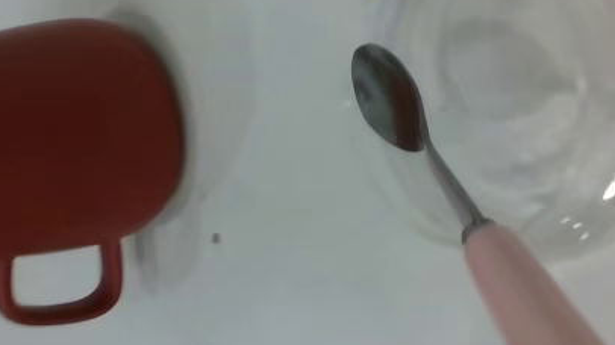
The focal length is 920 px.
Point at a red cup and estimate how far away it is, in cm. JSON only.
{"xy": [44, 132], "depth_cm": 32.2}
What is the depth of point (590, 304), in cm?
22.5
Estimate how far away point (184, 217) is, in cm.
37.4
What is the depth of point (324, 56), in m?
0.286
